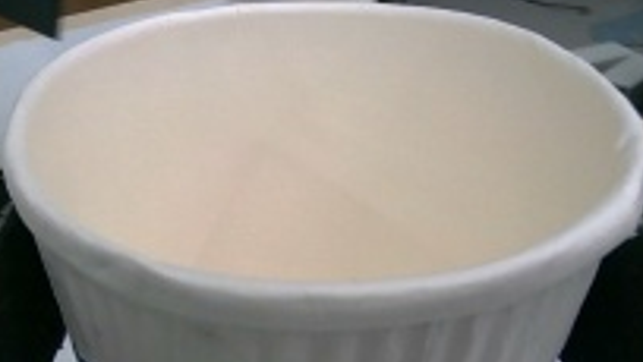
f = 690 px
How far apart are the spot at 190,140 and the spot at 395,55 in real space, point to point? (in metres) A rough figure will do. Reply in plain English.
Going straight from the spot at 190,140 to the spot at 395,55 covers 0.03m.
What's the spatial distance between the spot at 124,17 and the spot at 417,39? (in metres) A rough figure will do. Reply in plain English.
Between the spot at 124,17 and the spot at 417,39, the distance is 0.56m.
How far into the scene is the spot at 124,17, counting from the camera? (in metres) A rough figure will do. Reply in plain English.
Looking through the camera, the spot at 124,17 is about 0.61m away.
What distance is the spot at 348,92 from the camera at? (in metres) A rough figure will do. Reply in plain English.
The spot at 348,92 sits 0.11m from the camera.
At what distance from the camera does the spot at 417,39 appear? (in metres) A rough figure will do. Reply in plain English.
The distance between the lens and the spot at 417,39 is 0.11m.
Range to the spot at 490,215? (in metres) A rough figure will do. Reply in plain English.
The spot at 490,215 lies at roughly 0.10m from the camera.
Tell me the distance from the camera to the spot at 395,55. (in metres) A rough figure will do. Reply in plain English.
The spot at 395,55 sits 0.11m from the camera.
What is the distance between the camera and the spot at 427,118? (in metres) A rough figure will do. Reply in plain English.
From the lens, the spot at 427,118 is about 0.11m away.
